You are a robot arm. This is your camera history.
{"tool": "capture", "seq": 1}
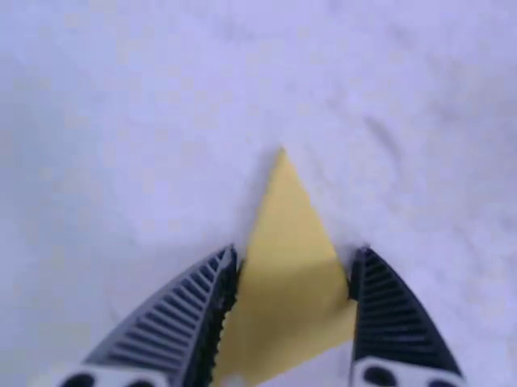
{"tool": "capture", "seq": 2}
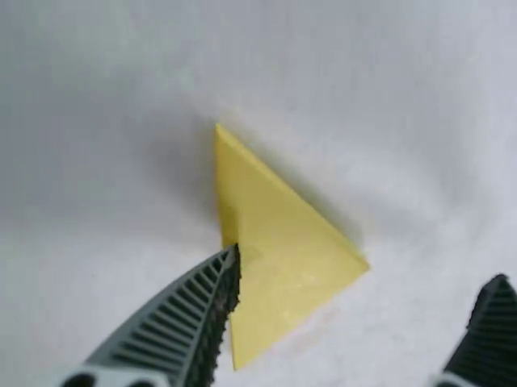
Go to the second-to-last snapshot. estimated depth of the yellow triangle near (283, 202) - 11.3 cm.
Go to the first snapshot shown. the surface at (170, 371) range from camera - 7.9 cm.
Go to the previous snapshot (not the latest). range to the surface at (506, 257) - 11.6 cm.
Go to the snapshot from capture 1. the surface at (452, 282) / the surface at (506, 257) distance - 1.8 cm.
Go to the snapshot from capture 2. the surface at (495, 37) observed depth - 10.4 cm.
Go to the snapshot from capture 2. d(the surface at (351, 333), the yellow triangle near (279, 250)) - 5.0 cm.
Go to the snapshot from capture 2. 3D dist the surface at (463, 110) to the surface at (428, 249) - 4.9 cm.
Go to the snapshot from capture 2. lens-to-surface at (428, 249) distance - 13.0 cm.
